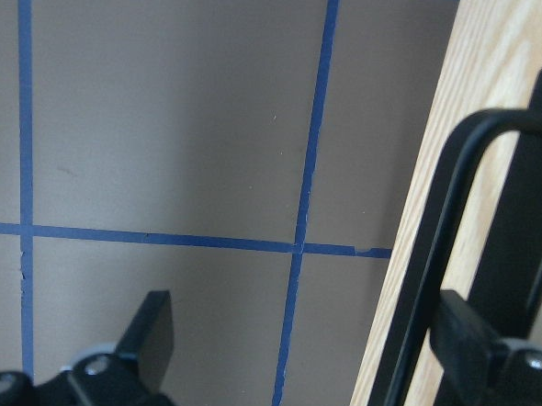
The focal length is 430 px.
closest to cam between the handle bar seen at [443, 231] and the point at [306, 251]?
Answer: the handle bar seen at [443, 231]
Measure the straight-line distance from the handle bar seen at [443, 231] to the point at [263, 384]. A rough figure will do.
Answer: roughly 14 in
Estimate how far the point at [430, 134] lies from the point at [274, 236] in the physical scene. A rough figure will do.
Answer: roughly 7 in
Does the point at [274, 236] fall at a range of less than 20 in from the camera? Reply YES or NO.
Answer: YES
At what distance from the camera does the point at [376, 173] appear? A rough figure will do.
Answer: roughly 15 in
